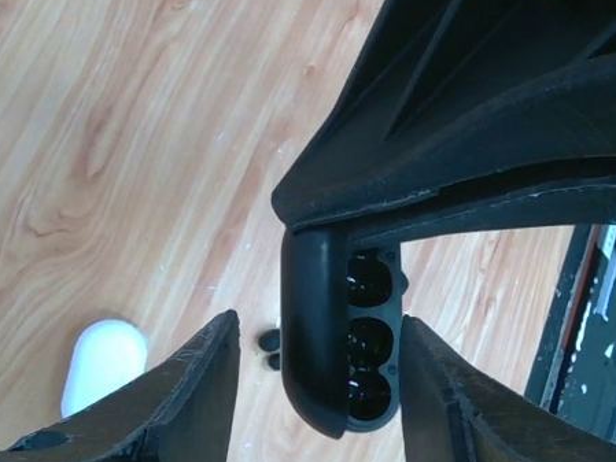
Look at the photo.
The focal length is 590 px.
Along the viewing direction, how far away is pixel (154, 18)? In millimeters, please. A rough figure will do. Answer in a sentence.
The scene depth at pixel (154, 18) is 387 millimetres.
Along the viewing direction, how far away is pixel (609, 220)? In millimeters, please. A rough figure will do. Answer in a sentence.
The scene depth at pixel (609, 220) is 117 millimetres.
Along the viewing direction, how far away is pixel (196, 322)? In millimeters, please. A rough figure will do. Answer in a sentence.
The scene depth at pixel (196, 322) is 374 millimetres.
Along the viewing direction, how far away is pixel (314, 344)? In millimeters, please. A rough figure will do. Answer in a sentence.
The scene depth at pixel (314, 344) is 145 millimetres.
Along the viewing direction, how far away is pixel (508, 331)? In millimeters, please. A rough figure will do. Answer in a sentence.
The scene depth at pixel (508, 331) is 462 millimetres.
